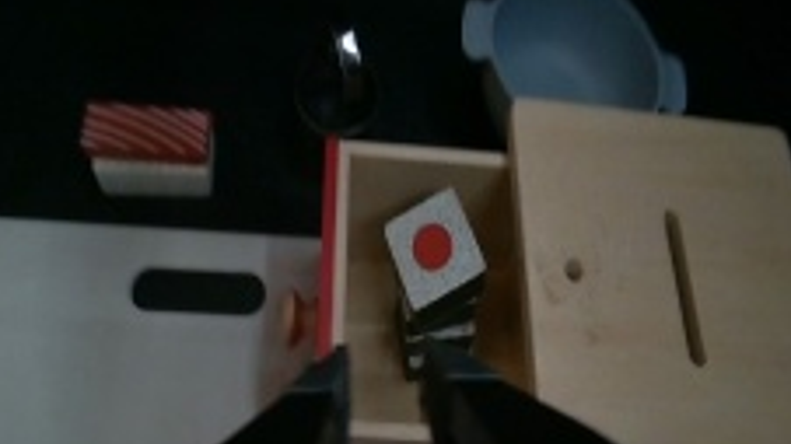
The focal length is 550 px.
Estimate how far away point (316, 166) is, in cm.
34.7
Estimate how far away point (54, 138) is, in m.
0.324
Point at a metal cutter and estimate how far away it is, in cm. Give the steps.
Location: (341, 82)
Endpoints: (294, 103), (368, 72)
Size in pixels = sqrt((368 - 294)^2 + (103 - 72)^2) = 80 px
Real size: about 5.3 cm
Depth = focal length * real size / size in pixels = 550 * 5.3 / 80 = 36.4 cm
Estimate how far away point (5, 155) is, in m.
0.316
